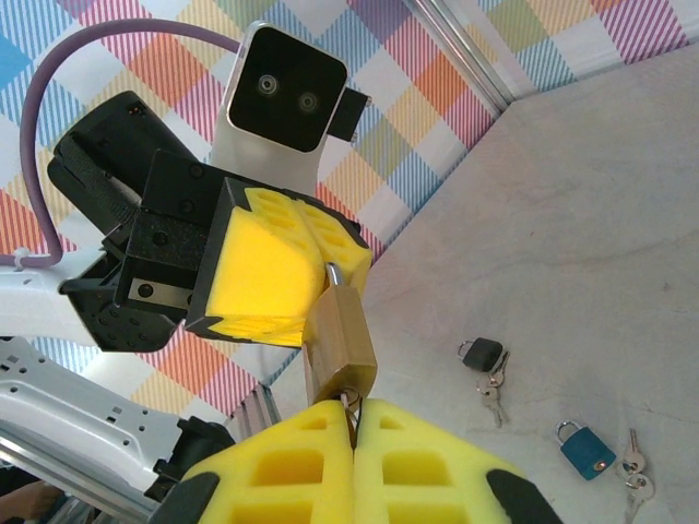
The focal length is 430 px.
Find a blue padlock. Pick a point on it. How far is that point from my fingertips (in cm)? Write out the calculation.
Where the fingertips would meet: pixel (351, 425), depth ~ 9.3 cm
Blue padlock: pixel (588, 453), depth ~ 27.6 cm
Ahead = object depth - fingertip depth = 27.6 - 9.3 = 18.3 cm
Right of the fingertips ~ 15.7 cm
Down from the fingertips ~ 8.8 cm
Total distance = sqrt(ahead**2 + right**2 + down**2) = sqrt(18.3**2 + 15.7**2 + 8.8**2) = 25.7 cm
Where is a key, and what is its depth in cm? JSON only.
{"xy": [641, 490], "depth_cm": 25.0}
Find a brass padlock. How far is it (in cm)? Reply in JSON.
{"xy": [339, 349], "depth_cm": 9.3}
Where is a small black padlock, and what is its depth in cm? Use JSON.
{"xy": [482, 357], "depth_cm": 40.1}
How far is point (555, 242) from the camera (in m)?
0.456
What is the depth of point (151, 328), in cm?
27.1
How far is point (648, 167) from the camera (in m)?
0.430
